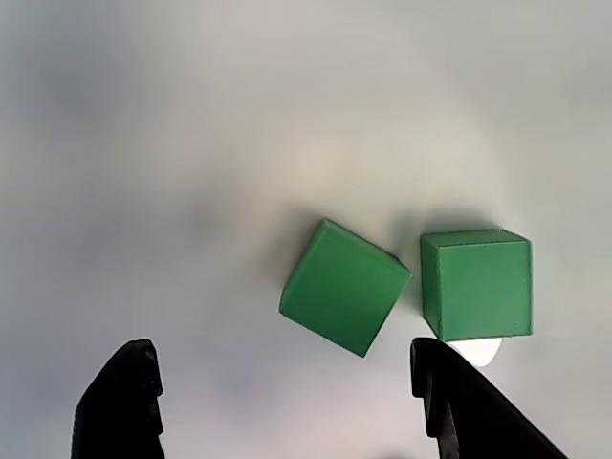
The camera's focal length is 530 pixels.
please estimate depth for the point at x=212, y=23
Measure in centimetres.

13.1 centimetres

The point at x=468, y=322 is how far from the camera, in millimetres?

128 millimetres

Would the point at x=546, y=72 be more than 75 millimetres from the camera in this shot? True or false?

true

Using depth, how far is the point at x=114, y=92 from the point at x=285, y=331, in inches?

3.3 inches

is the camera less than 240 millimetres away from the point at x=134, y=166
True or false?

true

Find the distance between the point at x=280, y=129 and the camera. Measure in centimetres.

13.5 centimetres

